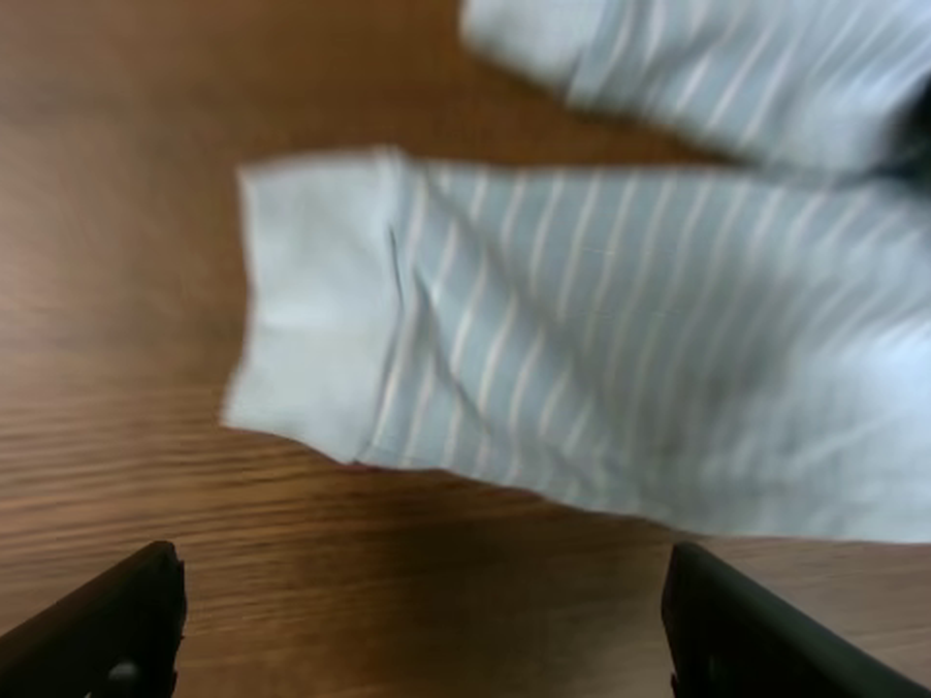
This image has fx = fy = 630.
Q: How far is the ribbed hem at (322,202) from where the fingertips are (cm)?
A: 8.8
